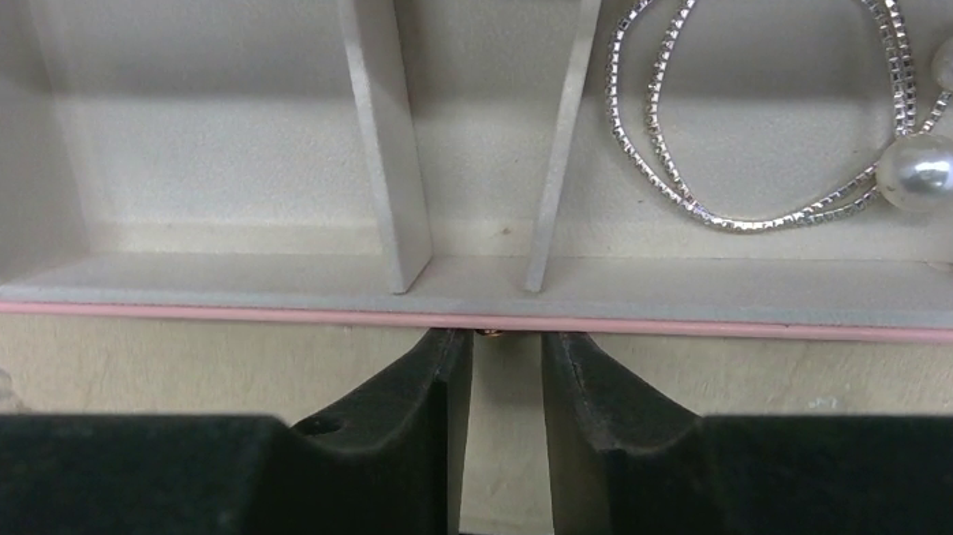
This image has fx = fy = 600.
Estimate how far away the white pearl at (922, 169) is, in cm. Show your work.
Physical size ≈ 1.7 cm
Edge pixels: (922, 135), (922, 210)
Size in pixels = 210 − 135 = 75 px
Distance from the camera = focal length × physical size ÷ size in pixels = 600 × 1.7 ÷ 75 = 13.6 cm
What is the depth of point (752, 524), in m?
0.031
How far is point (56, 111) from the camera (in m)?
0.144
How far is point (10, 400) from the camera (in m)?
0.175
